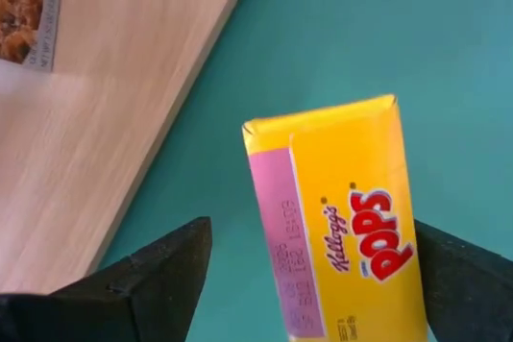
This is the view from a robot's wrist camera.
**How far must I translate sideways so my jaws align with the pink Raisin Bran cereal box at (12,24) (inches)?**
It comes to 5 in left.

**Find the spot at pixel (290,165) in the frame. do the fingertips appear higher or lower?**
The fingertips are lower in the frame.

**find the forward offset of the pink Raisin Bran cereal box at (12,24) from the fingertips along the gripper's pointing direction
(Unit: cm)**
That'd be 6 cm.

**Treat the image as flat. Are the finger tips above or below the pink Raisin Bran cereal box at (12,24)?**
The finger tips appear below the pink Raisin Bran cereal box at (12,24) in the image.

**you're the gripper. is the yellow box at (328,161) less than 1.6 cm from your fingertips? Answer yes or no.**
no

